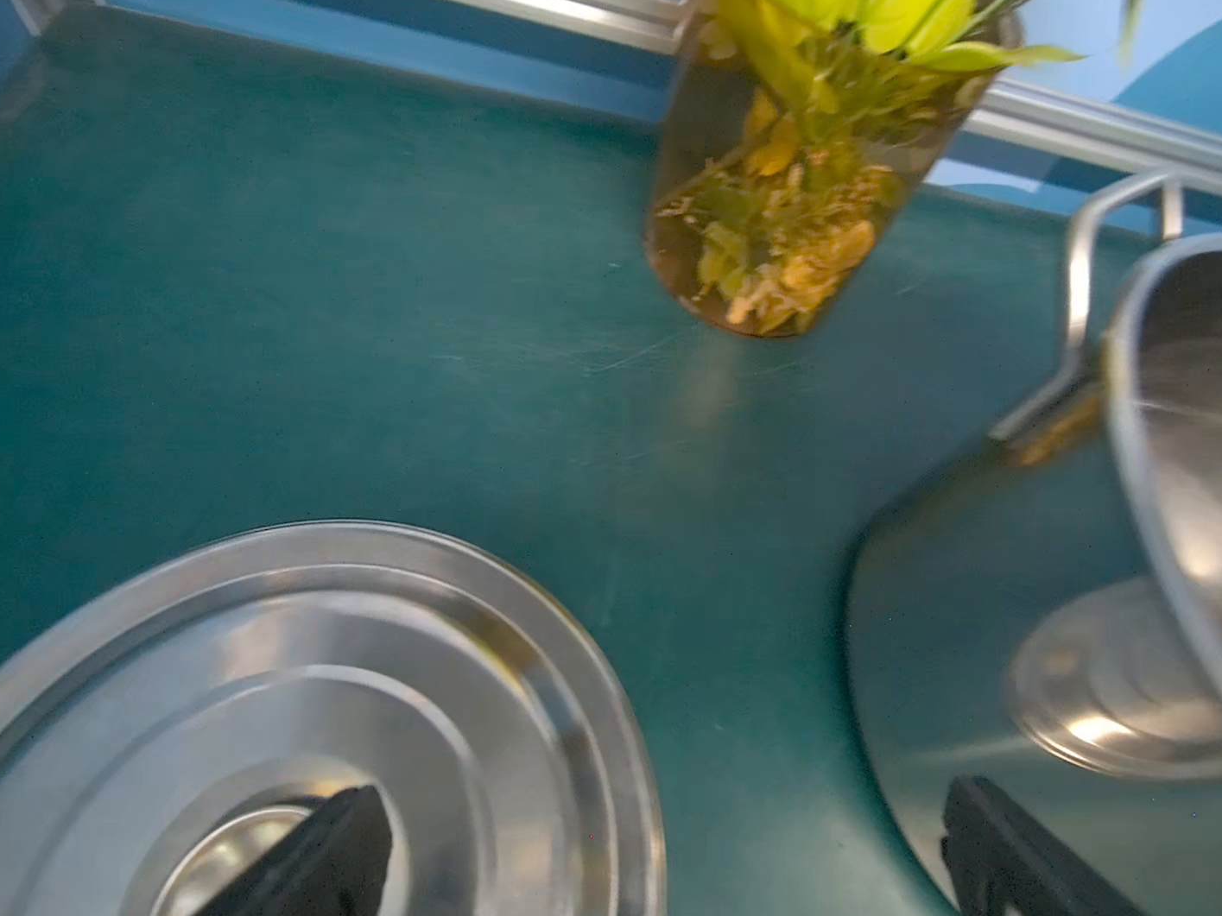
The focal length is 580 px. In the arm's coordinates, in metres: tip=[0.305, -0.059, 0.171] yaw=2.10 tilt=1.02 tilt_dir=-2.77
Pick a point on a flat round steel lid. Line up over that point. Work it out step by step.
Flat round steel lid: pixel (117, 710)
Going straight down, the gripper lands at: (572, 798)
Offset right in the picture: about -0.158 m
Offset up in the picture: about 0.024 m
Picture right, in the arm's axes = (cos(yaw), sin(yaw)) = (cos(2.10), sin(2.10)) = (-0.505, 0.863)
Picture up, in the arm's axes = (-sin(yaw), cos(yaw)) = (-0.863, -0.505)
Move = offset right * picture right + offset up * picture up = -0.158 * (-0.505, 0.863) + 0.024 * (-0.863, -0.505) = (0.059, -0.148) m
Goal = tip + move = (0.305, -0.059) + (0.059, -0.148) = (0.364, -0.207) m
Distance to move = sqrt(0.059^2 + (-0.148)^2) = 0.159 m
Lined up already (within 0.02 m)? 0.159 >= 0.02, so no
